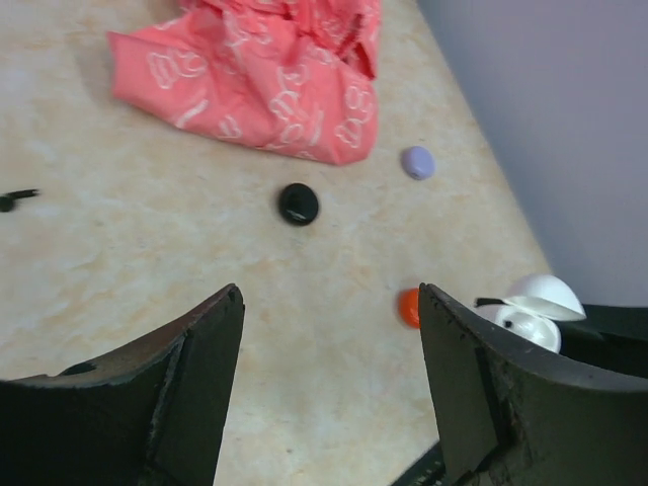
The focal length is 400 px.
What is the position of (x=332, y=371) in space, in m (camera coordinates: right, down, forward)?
(0.003, 0.131, 0.406)

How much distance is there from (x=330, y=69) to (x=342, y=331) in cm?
28.7

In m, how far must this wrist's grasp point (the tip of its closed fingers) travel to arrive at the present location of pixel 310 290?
0.277

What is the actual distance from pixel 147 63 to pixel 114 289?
0.203m

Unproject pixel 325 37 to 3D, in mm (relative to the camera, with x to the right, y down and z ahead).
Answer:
(-4, -247, 472)

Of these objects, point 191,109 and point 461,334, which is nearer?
point 461,334

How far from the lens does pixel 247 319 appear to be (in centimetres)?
37.8

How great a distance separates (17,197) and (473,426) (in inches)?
14.41

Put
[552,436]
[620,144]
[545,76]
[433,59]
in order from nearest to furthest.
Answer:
[552,436], [620,144], [545,76], [433,59]

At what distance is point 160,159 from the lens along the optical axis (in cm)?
38.5

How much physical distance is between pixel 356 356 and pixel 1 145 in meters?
0.375

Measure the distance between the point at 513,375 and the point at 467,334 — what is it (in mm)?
24

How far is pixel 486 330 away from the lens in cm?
9.8

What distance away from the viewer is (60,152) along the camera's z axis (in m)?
0.340

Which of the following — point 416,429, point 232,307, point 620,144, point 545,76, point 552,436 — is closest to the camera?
point 552,436

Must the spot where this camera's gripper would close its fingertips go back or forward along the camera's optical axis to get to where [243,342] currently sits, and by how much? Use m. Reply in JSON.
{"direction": "forward", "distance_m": 0.219}

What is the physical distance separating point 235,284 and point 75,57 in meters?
0.265

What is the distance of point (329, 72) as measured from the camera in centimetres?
43.2

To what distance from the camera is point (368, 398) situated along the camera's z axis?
0.417 metres

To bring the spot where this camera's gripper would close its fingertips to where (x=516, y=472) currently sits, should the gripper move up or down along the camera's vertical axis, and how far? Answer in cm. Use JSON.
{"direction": "down", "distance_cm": 2.4}

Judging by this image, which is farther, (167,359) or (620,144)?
(620,144)

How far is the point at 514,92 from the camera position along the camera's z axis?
69.4 cm

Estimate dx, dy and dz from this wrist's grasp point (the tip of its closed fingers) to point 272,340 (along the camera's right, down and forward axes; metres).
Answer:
(-0.056, 0.075, 0.235)

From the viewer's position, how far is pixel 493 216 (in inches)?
25.15

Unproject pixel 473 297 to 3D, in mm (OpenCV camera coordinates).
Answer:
(201, 75, 551)

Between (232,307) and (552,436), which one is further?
(232,307)

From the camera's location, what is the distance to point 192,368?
0.309 feet
